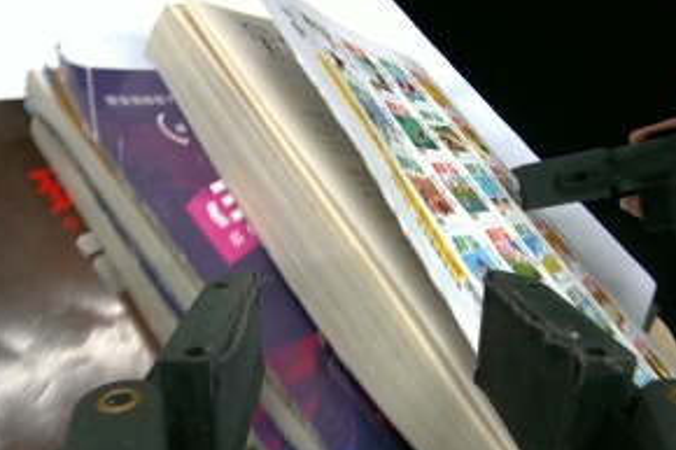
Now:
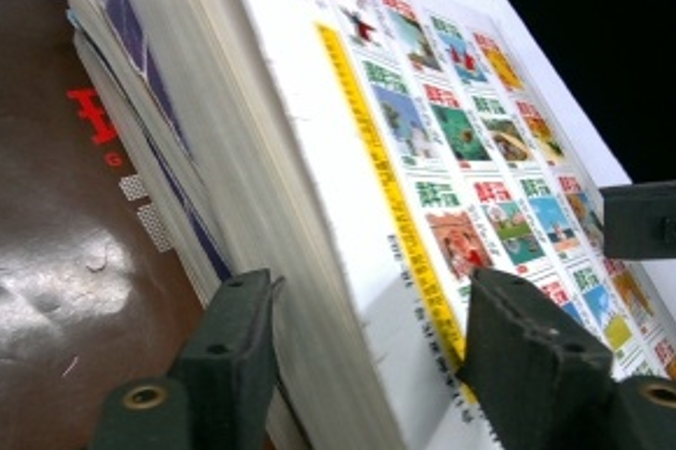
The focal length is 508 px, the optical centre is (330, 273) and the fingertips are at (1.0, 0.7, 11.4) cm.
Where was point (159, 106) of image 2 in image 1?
[112, 164]
